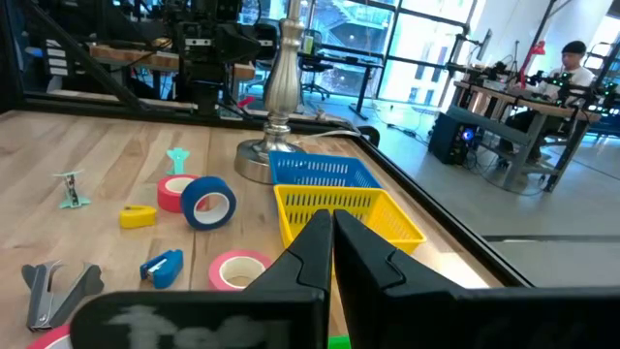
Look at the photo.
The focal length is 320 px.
**Question:** Going by the picture from the wrist, should the gripper shift up or shift down to point at the pink tape roll located at (239, 263)? Format: JSON
**Answer:** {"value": "down"}

**Question:** Where's the red tape roll located at (170, 185) relative to the claw, left or right? Format: JSON
**Answer:** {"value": "left"}

**Question:** From the wrist camera view, how far is the blue tape roll located at (209, 187) from the fingertips? (Unit: centimetres) Format: JSON
**Answer:** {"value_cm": 27.8}

**Question:** My fingers vs the pink tape roll located at (239, 263): how far apart, left to right? (Unit: centimetres) Format: JSON Count right as positive.
**Answer:** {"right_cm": -7.8}

